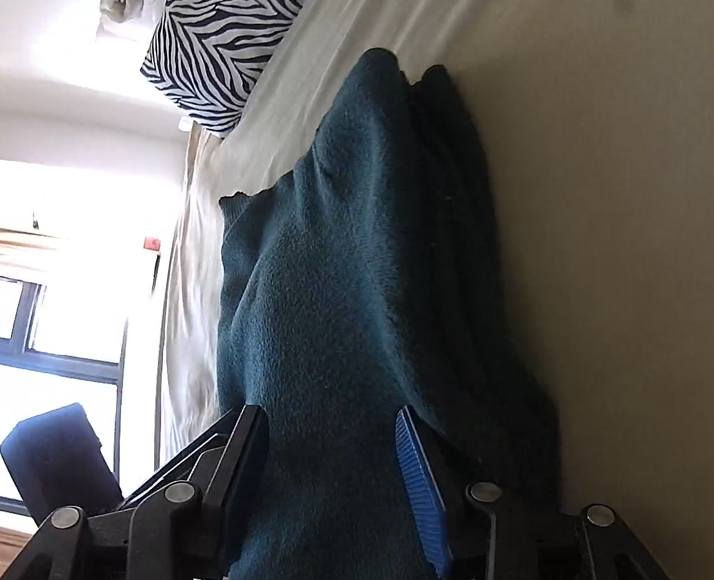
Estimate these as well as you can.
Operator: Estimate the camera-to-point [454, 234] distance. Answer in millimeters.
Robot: Roughly 136mm.
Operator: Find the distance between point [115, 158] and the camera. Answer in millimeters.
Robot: Roughly 2005mm.
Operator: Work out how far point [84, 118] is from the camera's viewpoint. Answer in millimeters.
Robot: Roughly 1899mm.
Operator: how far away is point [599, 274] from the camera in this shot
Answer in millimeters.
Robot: Roughly 96mm.
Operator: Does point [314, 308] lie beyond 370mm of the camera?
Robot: No.
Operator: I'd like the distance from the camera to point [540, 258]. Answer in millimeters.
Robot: Roughly 116mm.
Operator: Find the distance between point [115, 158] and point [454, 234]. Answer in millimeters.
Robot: Roughly 2520mm.
